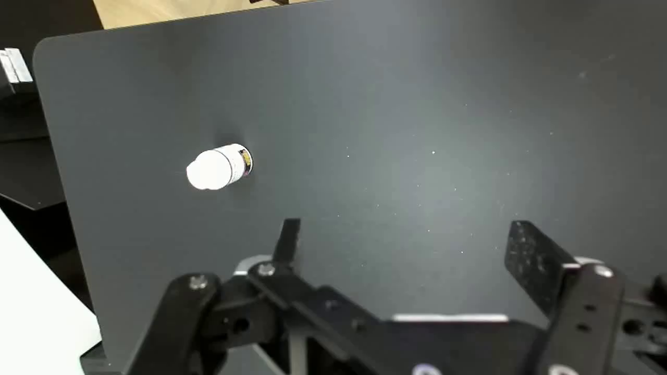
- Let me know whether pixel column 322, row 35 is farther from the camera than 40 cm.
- Yes
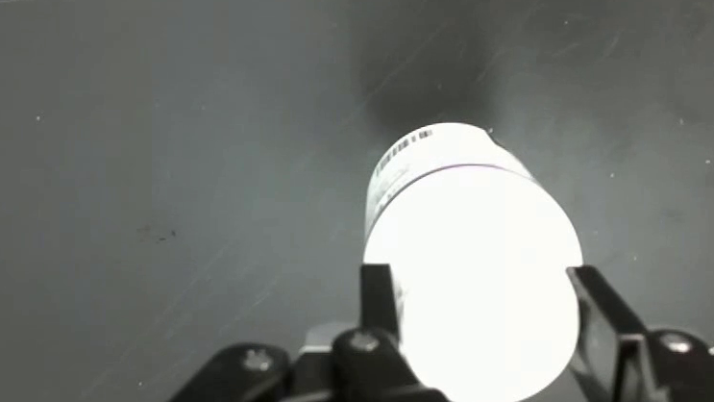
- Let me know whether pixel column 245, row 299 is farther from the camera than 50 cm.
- No
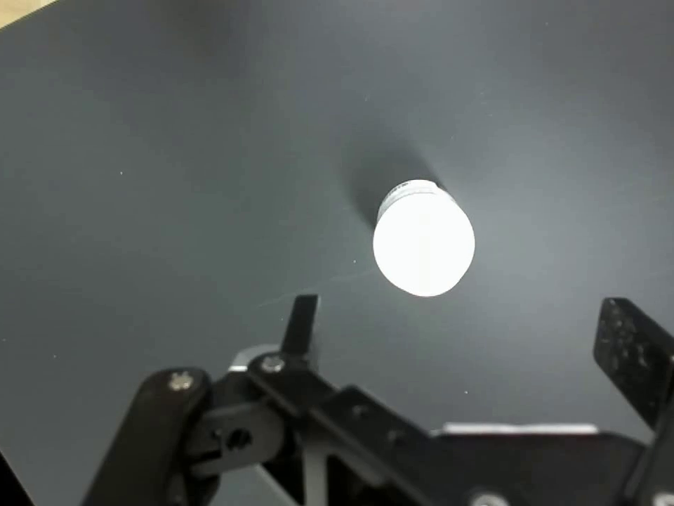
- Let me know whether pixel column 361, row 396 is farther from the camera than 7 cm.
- Yes
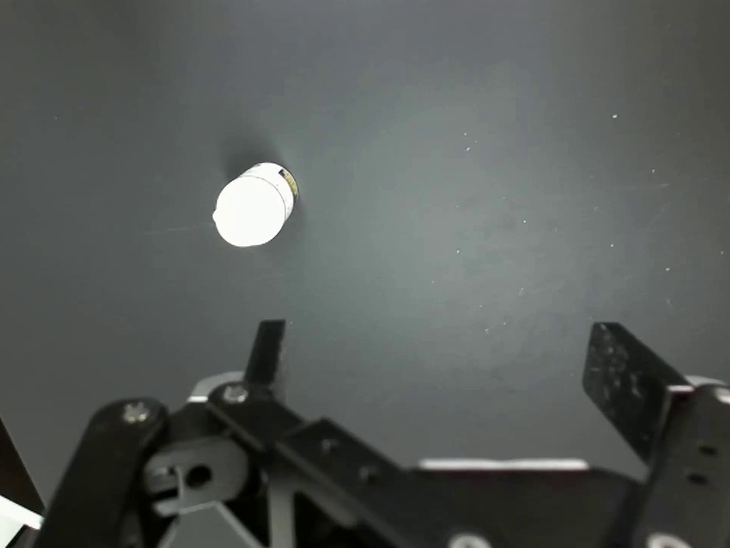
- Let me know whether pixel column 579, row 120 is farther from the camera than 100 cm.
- No
